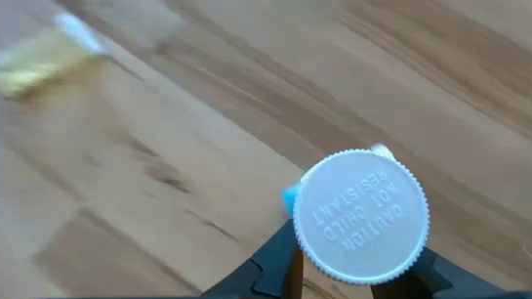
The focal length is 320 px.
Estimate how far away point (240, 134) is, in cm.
19.9
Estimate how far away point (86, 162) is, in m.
0.19
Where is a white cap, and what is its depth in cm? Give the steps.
Position in the image: (360, 216)
Edge pixels: (330, 155), (391, 279)
Size in pixels = √((391 - 330)² + (279 - 155)²) = 138 px
Real size ≈ 2.9 cm
Distance from the camera = focal length · real size / size in pixels = 320 · 2.9 / 138 = 6.7 cm
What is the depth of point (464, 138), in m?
0.20
